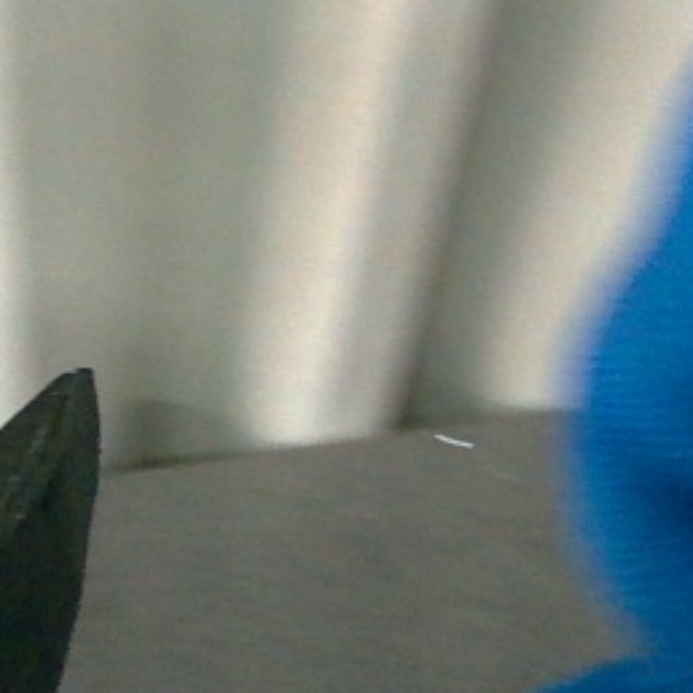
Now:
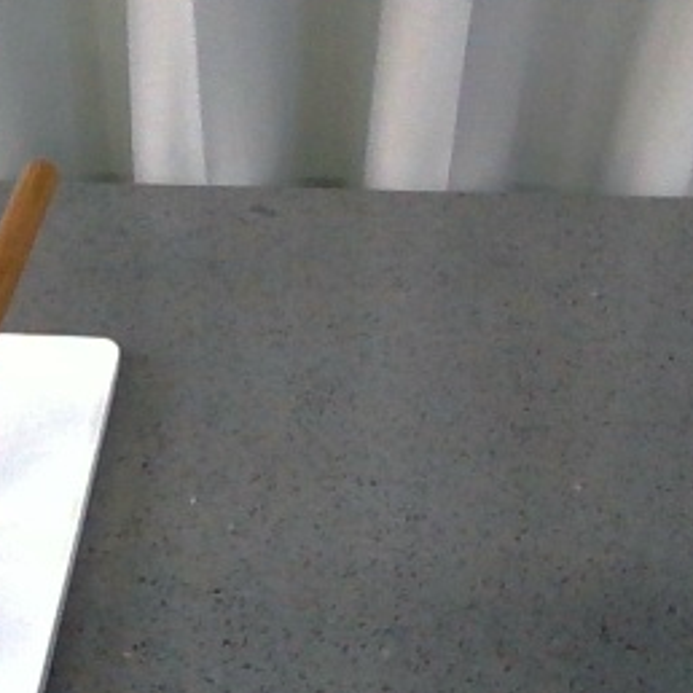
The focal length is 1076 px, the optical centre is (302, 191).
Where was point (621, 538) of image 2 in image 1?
out of view
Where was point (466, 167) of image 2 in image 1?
hidden
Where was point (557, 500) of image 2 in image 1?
out of view
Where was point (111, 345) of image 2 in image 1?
out of view
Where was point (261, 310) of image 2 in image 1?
out of view
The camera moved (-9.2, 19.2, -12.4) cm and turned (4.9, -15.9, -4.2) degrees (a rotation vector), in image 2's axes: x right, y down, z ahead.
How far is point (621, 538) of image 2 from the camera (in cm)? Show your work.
In image 1: out of view, so can't triangulate
Depth ≈ 44.3 cm
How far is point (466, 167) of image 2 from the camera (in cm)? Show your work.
In image 1: hidden, so can't triangulate
Depth ≈ 67.1 cm
